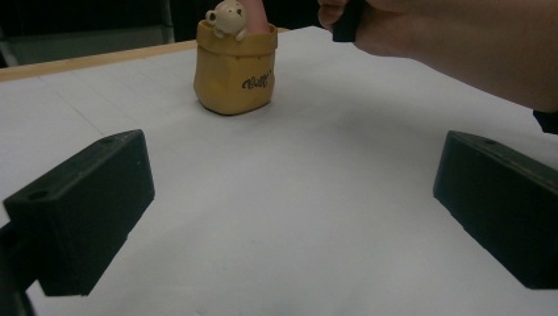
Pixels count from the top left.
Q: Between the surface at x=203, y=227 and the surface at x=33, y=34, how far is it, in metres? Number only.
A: 1.655
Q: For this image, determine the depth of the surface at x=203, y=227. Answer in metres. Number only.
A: 0.175
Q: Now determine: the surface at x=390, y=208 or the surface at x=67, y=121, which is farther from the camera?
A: surface at x=67, y=121
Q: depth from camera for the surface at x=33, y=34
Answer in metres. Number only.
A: 1.287
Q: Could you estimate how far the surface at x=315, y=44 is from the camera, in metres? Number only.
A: 0.544
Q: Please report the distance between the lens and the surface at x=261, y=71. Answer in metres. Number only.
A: 0.278
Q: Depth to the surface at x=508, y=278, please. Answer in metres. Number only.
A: 0.169
